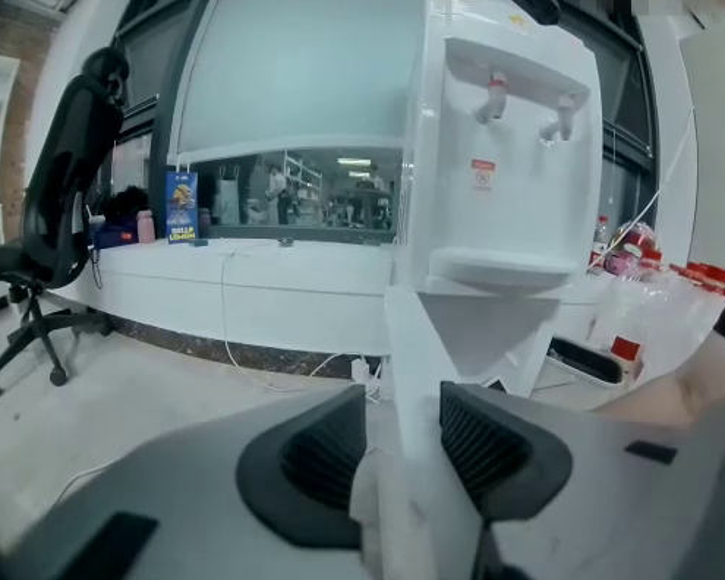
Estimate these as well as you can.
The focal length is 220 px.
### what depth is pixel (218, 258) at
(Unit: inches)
24.1 in

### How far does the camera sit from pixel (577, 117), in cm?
18.4 cm

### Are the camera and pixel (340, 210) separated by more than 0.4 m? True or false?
True

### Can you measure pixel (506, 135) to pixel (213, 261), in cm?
76.6 cm

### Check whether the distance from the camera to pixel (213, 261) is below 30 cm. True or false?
False

